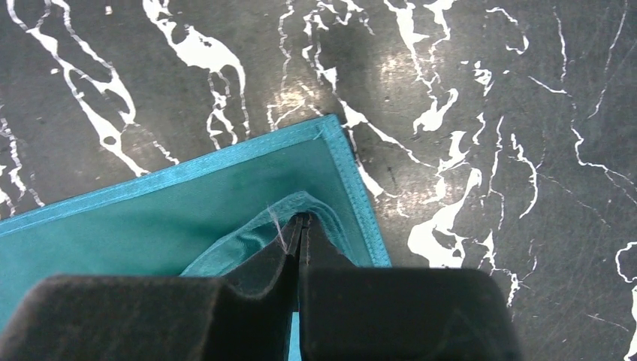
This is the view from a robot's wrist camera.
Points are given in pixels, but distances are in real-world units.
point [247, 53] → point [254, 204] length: 69 mm
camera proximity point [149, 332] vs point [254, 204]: point [149, 332]
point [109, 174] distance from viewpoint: 160 mm
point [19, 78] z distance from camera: 149 mm
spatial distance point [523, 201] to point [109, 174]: 199 mm
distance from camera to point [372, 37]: 134 mm
